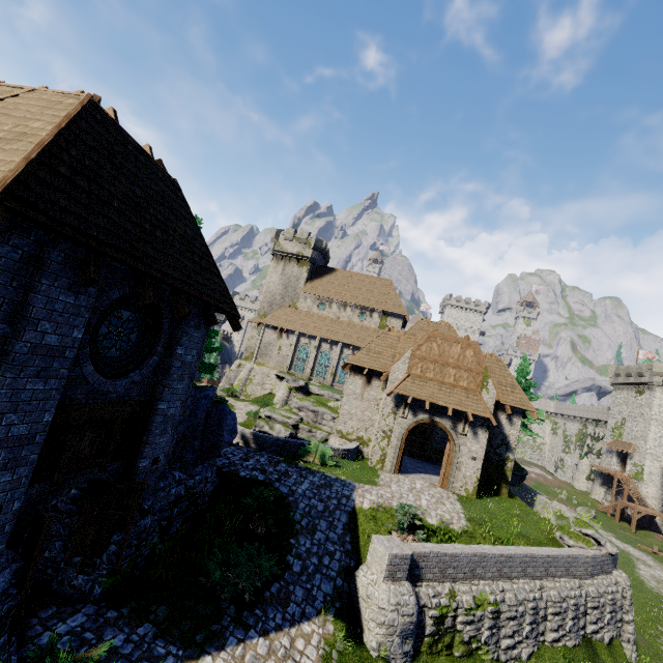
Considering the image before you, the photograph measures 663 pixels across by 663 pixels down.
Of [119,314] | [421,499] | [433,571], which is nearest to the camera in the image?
[119,314]

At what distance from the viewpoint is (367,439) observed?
23.6m

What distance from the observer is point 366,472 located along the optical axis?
1870 centimetres

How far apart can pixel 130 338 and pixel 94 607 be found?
6079mm

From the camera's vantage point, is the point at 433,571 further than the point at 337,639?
Yes

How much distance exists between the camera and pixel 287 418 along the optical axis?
2772cm

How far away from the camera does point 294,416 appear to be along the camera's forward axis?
28.2 meters

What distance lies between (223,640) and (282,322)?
3827 cm

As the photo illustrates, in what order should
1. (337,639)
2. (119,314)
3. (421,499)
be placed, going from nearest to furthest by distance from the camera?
(119,314)
(337,639)
(421,499)

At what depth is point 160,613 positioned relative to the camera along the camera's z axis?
25.7 feet

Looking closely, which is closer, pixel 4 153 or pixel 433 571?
pixel 4 153

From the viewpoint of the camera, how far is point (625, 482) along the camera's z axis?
4862cm

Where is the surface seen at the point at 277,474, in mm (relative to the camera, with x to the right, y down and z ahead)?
(-2438, 6431, 14859)

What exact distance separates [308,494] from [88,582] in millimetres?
8082

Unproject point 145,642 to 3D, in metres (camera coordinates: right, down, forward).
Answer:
(-3.97, 6.65, 7.08)

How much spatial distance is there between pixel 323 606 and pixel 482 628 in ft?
20.3

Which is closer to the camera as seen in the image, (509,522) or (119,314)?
(119,314)

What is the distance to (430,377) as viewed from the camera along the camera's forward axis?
20656 millimetres

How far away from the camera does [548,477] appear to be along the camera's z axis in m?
68.0

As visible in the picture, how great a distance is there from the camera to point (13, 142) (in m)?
5.17

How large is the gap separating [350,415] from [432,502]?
28.4ft

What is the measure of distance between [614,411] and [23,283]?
7492cm

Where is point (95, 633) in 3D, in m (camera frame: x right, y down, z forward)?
(-4.89, 6.26, 6.88)
